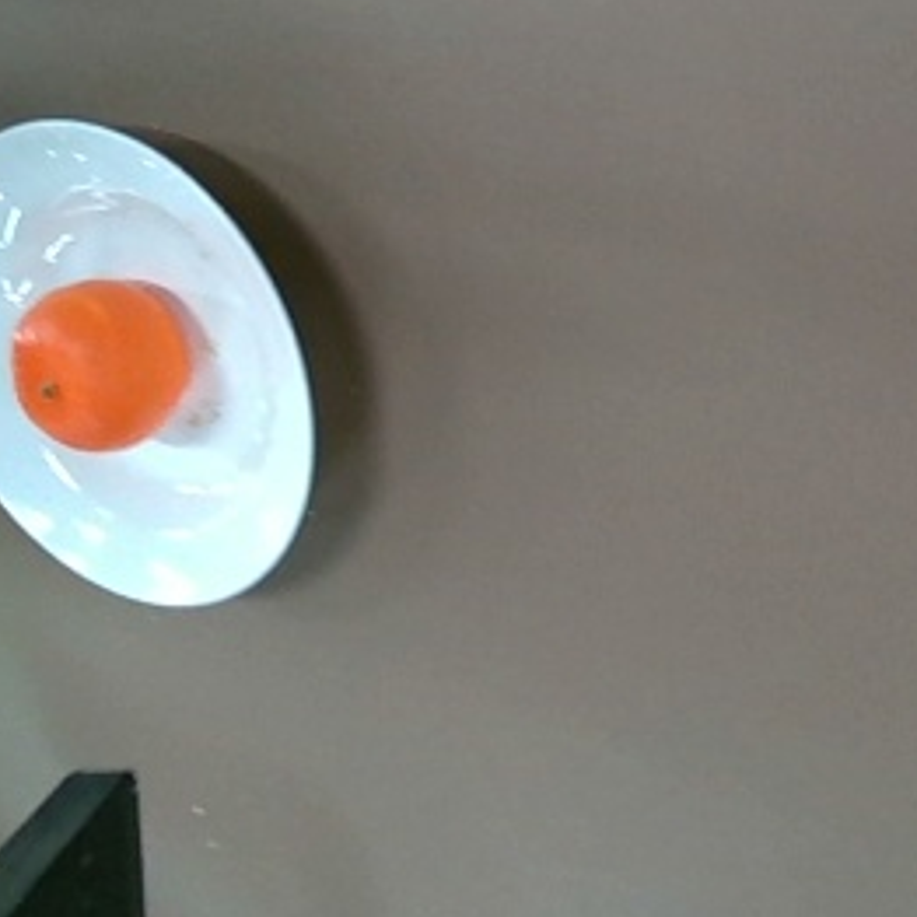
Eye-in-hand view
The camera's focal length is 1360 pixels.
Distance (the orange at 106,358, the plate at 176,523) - 10.4 cm.
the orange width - 7.2 cm.
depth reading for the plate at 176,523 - 63.0 cm.
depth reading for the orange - 56.3 cm.
